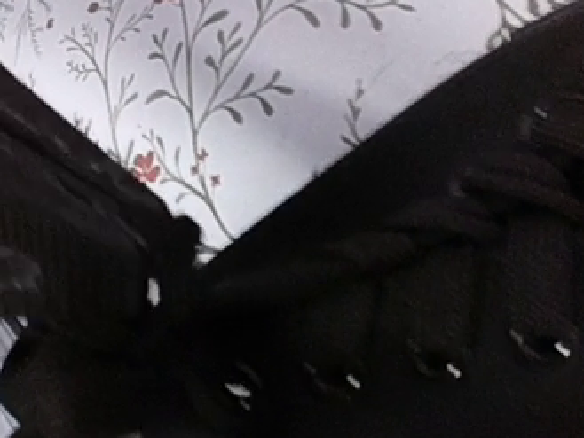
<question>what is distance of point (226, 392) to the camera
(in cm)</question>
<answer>8.9 cm</answer>
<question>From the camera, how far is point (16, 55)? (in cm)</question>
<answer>29.0 cm</answer>
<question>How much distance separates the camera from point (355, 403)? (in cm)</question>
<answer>8.6 cm</answer>
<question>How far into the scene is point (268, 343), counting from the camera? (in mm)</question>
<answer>88 mm</answer>
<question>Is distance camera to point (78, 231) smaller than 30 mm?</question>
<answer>no</answer>
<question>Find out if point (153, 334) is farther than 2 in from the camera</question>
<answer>yes</answer>
